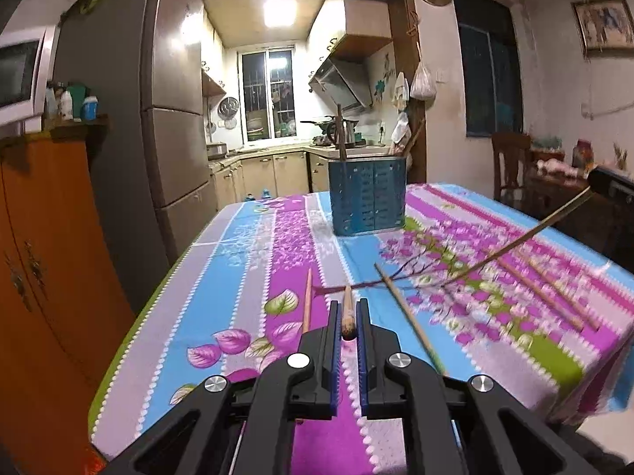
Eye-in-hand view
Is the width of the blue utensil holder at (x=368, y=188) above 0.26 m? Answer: No
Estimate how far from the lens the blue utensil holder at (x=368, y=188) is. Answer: 0.490 m from the camera.
